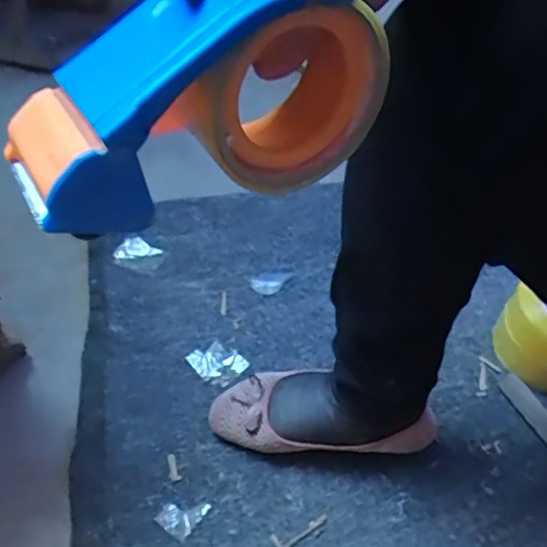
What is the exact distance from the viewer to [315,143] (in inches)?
11.03

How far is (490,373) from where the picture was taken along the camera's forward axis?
0.725 meters

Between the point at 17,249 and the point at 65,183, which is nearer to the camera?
the point at 65,183

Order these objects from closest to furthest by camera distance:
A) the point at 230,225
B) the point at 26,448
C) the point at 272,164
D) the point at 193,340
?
the point at 272,164, the point at 26,448, the point at 193,340, the point at 230,225

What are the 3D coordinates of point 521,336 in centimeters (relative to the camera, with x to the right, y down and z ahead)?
(29.4, 7.5, 71.2)

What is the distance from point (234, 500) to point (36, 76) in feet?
3.632

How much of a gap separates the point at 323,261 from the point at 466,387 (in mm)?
250

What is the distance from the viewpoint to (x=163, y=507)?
0.613 meters

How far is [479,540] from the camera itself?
601mm

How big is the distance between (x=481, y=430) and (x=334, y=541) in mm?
214

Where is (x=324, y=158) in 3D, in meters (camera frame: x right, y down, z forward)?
(0.024, -0.055, 0.286)

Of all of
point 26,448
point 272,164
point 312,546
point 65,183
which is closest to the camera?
point 65,183

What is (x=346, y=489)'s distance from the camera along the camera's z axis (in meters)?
0.627

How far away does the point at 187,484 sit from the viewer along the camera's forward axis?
627 mm

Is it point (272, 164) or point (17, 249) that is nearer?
point (272, 164)

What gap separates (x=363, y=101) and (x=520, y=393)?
53.8 centimetres

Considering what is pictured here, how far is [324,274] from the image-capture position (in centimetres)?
81.1

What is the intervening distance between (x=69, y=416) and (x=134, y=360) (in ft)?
0.329

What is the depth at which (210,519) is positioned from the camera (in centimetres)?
60.7

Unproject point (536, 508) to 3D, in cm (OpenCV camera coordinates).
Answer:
(27.3, 24.4, 62.0)

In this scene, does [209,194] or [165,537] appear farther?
[209,194]

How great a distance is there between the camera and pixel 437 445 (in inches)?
25.79

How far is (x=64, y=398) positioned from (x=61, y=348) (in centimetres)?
8.2
